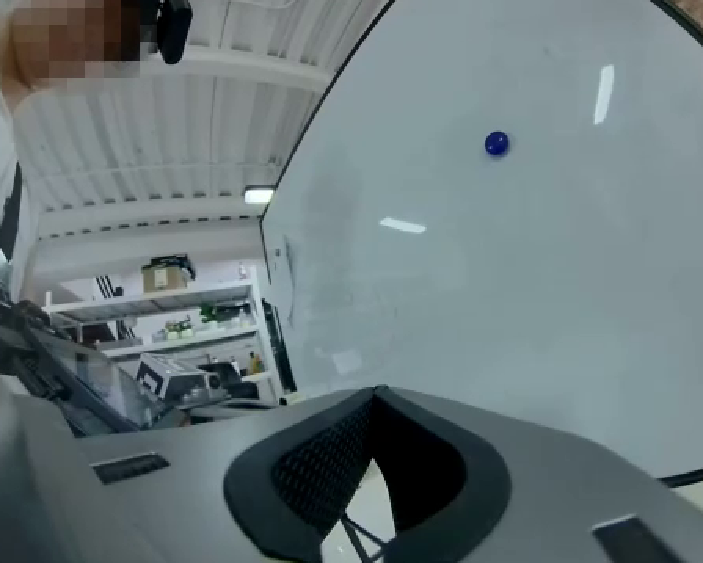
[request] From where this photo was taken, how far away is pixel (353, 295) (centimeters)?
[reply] 53.1 cm.
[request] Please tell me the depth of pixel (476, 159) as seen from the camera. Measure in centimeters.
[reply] 26.9 cm.
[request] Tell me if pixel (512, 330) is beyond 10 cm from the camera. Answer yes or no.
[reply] Yes.
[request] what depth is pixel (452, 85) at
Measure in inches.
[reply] 10.7 in.
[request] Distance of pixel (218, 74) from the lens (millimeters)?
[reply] 1148 mm.
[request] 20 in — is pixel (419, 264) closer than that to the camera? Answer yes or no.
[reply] Yes.
